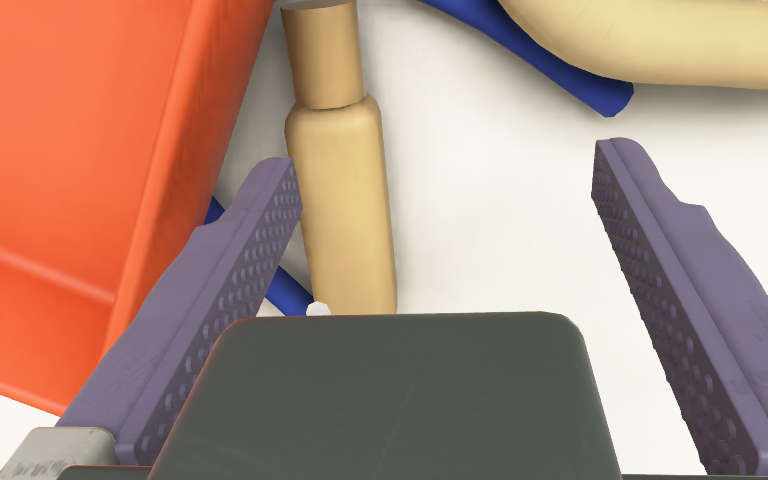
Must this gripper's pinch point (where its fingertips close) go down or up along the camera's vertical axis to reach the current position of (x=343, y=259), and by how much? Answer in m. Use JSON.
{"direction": "down", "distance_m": 0.025}

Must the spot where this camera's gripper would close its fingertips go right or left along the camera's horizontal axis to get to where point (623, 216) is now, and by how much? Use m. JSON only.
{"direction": "right", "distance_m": 0.036}

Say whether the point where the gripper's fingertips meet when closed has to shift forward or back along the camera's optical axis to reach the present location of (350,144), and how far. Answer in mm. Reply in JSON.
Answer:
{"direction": "forward", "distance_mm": 27}

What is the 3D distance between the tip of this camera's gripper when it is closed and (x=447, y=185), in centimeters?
6.6

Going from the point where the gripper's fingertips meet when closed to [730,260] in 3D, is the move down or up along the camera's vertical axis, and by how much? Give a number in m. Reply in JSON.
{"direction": "down", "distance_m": 0.021}

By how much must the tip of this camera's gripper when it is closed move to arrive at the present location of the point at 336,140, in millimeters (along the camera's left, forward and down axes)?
(31, 26, -14)

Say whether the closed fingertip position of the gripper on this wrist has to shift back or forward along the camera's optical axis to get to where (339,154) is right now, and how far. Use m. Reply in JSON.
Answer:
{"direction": "forward", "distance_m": 0.028}

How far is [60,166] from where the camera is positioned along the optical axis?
0.210 meters

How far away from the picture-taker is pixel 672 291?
10.2 centimetres

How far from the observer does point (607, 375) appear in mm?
278

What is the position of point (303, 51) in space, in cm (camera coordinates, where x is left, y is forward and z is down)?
(2.5, 18.4, -5.8)

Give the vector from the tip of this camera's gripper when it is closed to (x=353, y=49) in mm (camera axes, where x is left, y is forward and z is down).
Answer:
(25, 21, -42)

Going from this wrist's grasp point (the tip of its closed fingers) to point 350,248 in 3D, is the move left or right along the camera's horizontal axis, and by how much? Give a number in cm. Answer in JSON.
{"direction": "left", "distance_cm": 2.8}

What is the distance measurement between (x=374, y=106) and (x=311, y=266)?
6.2cm

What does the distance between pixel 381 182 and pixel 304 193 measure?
1.04 inches

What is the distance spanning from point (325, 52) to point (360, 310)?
0.094m

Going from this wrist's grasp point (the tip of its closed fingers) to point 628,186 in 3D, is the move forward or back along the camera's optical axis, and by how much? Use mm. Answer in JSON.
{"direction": "back", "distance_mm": 34}

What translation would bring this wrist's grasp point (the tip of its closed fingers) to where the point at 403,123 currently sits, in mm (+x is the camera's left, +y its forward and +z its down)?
(9, 54, -25)

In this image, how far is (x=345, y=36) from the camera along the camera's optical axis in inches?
7.24

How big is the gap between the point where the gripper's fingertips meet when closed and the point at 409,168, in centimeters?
6.4
